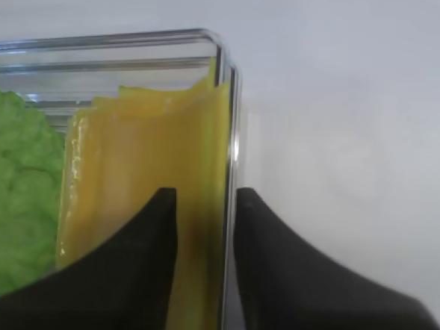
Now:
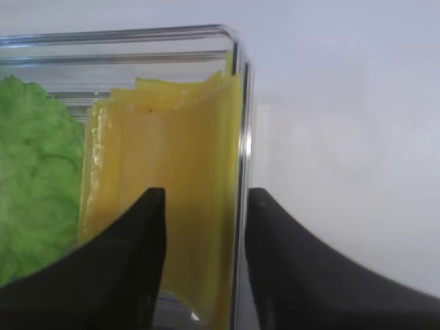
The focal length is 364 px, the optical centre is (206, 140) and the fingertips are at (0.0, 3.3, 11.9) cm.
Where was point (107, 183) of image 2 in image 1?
[87, 197]
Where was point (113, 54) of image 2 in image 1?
[97, 61]
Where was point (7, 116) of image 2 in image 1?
out of view
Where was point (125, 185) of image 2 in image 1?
[105, 199]
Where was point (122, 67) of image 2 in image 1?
[105, 75]
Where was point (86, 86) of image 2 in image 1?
[67, 95]
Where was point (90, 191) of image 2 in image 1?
[69, 207]
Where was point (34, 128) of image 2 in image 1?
[12, 140]
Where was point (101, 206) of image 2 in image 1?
[80, 223]
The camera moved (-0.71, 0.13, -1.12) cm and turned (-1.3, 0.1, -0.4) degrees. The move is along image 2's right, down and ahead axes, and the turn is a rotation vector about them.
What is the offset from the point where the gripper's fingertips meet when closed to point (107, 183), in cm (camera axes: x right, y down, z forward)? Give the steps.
Match in image 1: (87, 197)
Lens distortion: small
With the camera's turn undone = (87, 197) rotated by (1.3, -0.1, 0.4) degrees = (86, 188)
Disparity in x = 86 - 107 = -21 px
Pixels from centre = 86 - 206 = -120 px
Depth = (focal length * move right - pixels from centre * move ahead) / disparity = (364 * (-0.71) - (-120) * (-1.12)) / (-21) = (-258.44 - 134.4) / (-21) = -392.84 / (-21) = 18.7 cm
Right of the camera = (x - centre x) * depth / focal length = (107 - 206) * 18.7 / 364 = -5.1 cm
Down from the camera = (y - centre y) * depth / focal length = (183 - 140) * 18.7 / 364 = 2.2 cm
From the fingertips = (right, down, depth) - fingertips = (-5.1, 2.2, 18.7) - (0.0, 3.3, 11.9) = (-5.1, -1.1, 6.8) cm
If I closed now, would that point be between the fingertips? no
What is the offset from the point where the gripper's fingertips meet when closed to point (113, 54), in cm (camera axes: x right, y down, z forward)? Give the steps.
Match in image 1: (97, 61)
Lens distortion: small
With the camera's turn undone = (97, 61) rotated by (1.3, -0.1, 0.4) degrees = (96, 51)
Disparity in x = 96 - 113 = -17 px
Pixels from centre = 96 - 206 = -110 px
Depth = (focal length * move right - pixels from centre * move ahead) / disparity = (364 * (-0.71) - (-110) * (-1.12)) / (-17) = (-258.44 - 123.2) / (-17) = -381.64 / (-17) = 22.4 cm
Right of the camera = (x - centre x) * depth / focal length = (113 - 206) * 22.4 / 364 = -5.7 cm
Down from the camera = (y - centre y) * depth / focal length = (54 - 140) * 22.4 / 364 = -5.3 cm
From the fingertips = (right, down, depth) - fingertips = (-5.7, -5.3, 22.4) - (0.0, 3.3, 11.9) = (-5.7, -8.6, 10.5) cm
If I closed now, would that point be between the fingertips? no
